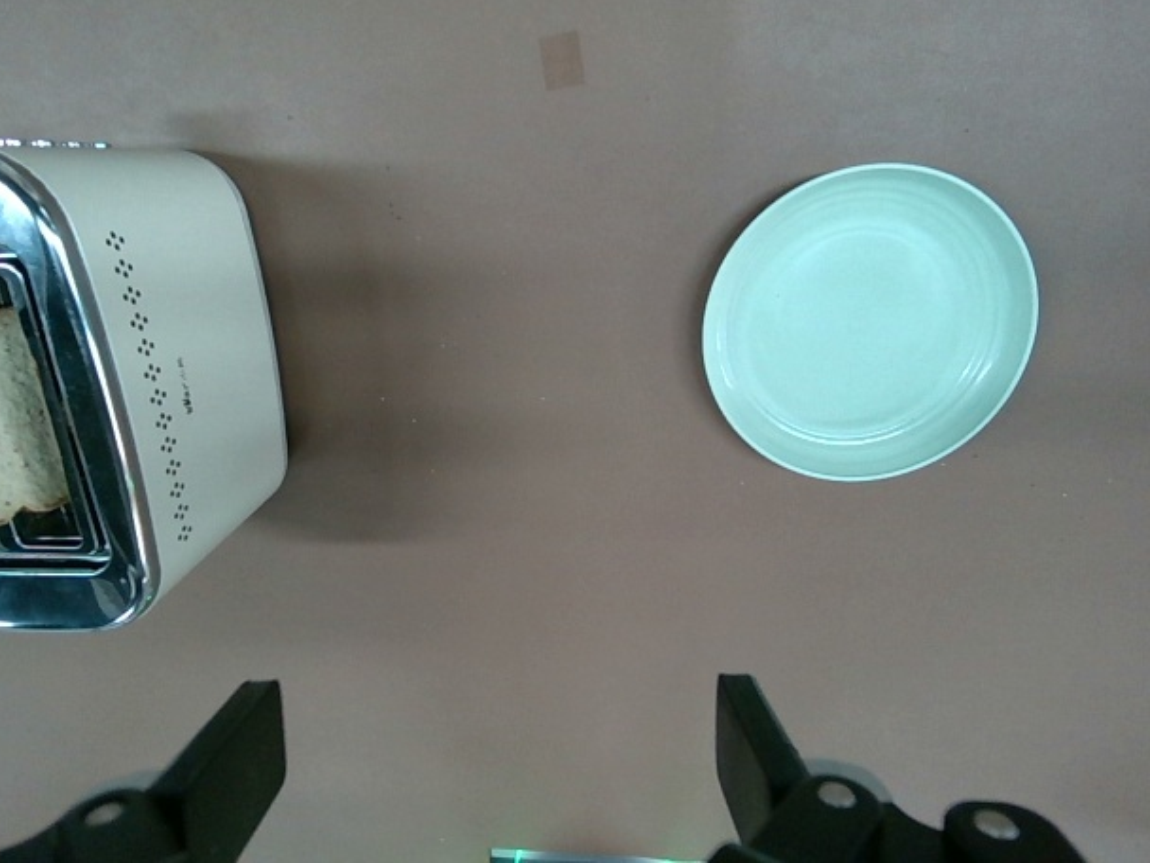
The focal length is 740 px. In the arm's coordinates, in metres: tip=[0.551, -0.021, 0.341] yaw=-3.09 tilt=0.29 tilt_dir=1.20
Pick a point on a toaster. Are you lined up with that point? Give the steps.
Toaster: pixel (118, 248)
Going straight down, the gripper lands at: (596, 331)
Error right in the image ≈ -0.222 m
Error up in the image ≈ 0.075 m
Image right, in the arm's axes = (cos(yaw), sin(yaw)) = (cos(-3.09), sin(-3.09)) = (-0.999, -0.052)
Image up, in the arm's axes = (-sin(yaw), cos(yaw)) = (0.052, -0.999)
Move = error right × image right + error up × image up = -0.222 × (-0.999, -0.052) + 0.075 × (0.052, -0.999) = (0.226, -0.063) m
Target = tip + move = (0.551, -0.021) + (0.226, -0.063) = (0.777, -0.084) m
Distance to move = √(0.226² + (-0.063)²) = 0.235 m
Lined up (within 0.02 m)? 0.235 ≥ 0.02, so no
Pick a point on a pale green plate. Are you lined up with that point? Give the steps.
Pale green plate: pixel (871, 313)
Going straight down, the gripper lands at: (596, 331)
Error right in the image ≈ 0.173 m
Error up in the image ≈ 0.015 m
Image right, in the arm's axes = (cos(yaw), sin(yaw)) = (cos(-3.09), sin(-3.09)) = (-0.999, -0.052)
Image up, in the arm's axes = (-sin(yaw), cos(yaw)) = (0.052, -0.999)
Move = error right × image right + error up × image up = 0.173 × (-0.999, -0.052) + 0.015 × (0.052, -0.999) = (-0.172, -0.024) m
Target = tip + move = (0.551, -0.021) + (-0.172, -0.024) = (0.379, -0.045) m
Distance to move = √((-0.172)² + (-0.024)²) = 0.174 m
Lined up (within 0.02 m)? 0.174 ≥ 0.02, so no
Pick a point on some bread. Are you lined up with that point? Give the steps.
Bread: pixel (0, 466)
Going straight down, the gripper lands at: (596, 331)
Error right in the image ≈ -0.275 m
Error up in the image ≈ -0.023 m
Image right, in the arm's axes = (cos(yaw), sin(yaw)) = (cos(-3.09), sin(-3.09)) = (-0.999, -0.052)
Image up, in the arm's axes = (-sin(yaw), cos(yaw)) = (0.052, -0.999)
Move = error right × image right + error up × image up = -0.275 × (-0.999, -0.052) + (-0.023) × (0.052, -0.999) = (0.274, 0.037) m
Target = tip + move = (0.551, -0.021) + (0.274, 0.037) = (0.825, 0.016) m
Distance to move = √(0.274² + 0.037²) = 0.276 m
Lined up (within 0.02 m)? 0.276 ≥ 0.02, so no
